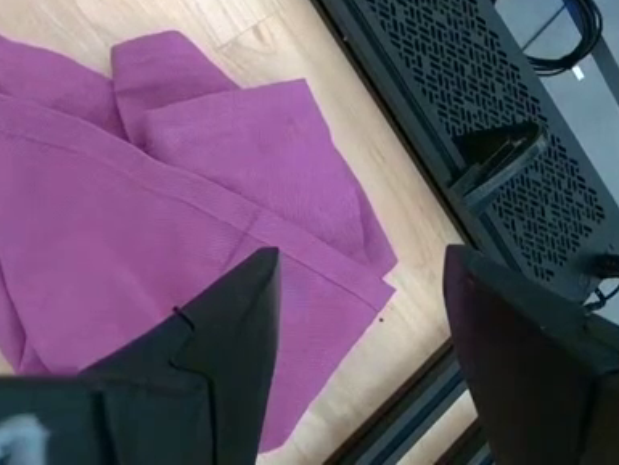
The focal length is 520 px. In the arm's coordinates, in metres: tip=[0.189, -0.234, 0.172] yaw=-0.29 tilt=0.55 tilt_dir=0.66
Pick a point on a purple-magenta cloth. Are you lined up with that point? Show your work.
Purple-magenta cloth: pixel (116, 192)
Spot straight below the gripper: (231, 242)
Offset right in the image: about -0.051 m
Offset up in the image: about 0.022 m
Image right, in the arm's axes = (cos(yaw), sin(yaw)) = (cos(-0.29), sin(-0.29)) = (0.958, -0.286)
Image up, in the arm's axes = (-sin(yaw), cos(yaw)) = (0.286, 0.958)
Move = offset right * image right + offset up * image up = -0.051 * (0.958, -0.286) + 0.022 * (0.286, 0.958) = (-0.043, 0.036) m
Goal = tip + move = (0.189, -0.234) + (-0.043, 0.036) = (0.146, -0.198) m
Length of the move = sqrt((-0.043)^2 + 0.036^2) = 0.056 m
Lined up (within 0.02 m)? 0.056 >= 0.02, so no
